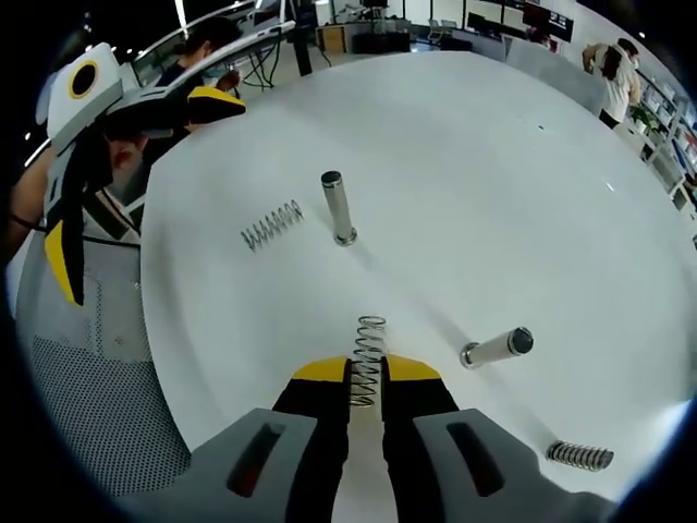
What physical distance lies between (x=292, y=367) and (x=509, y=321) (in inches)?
5.56

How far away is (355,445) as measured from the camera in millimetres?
99

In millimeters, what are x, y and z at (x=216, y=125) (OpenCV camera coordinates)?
(-282, -261, 337)

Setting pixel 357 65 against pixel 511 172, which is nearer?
pixel 511 172

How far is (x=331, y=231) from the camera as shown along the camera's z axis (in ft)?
0.56

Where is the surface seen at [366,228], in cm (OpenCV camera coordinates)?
(0.6, -2.2, 17.1)

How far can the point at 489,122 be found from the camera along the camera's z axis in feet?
0.82

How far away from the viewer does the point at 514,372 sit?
4.22 inches

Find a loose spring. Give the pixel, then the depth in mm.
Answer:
(272, 222), 183 mm

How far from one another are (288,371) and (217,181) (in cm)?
23.1

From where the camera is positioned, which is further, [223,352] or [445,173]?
[445,173]

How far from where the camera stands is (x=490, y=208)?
0.17m

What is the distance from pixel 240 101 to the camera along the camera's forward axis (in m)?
0.12

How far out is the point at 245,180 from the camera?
0.22m

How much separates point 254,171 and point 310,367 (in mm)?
219

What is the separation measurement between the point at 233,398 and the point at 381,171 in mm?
219

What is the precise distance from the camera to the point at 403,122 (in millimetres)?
248

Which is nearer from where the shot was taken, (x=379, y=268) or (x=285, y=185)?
(x=379, y=268)
